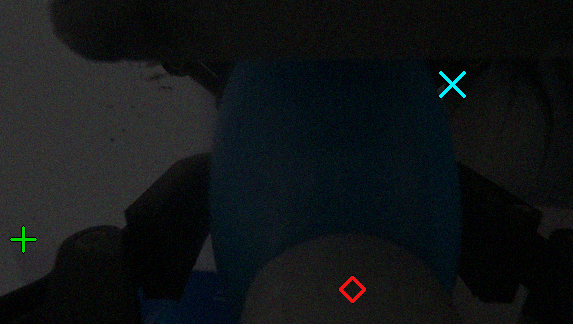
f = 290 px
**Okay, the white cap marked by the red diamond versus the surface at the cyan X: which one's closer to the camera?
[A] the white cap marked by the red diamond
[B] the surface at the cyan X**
[A] the white cap marked by the red diamond

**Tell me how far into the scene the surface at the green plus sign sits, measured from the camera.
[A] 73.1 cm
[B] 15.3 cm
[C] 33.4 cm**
[C] 33.4 cm

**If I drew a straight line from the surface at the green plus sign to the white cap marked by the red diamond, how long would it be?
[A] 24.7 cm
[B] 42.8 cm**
[B] 42.8 cm

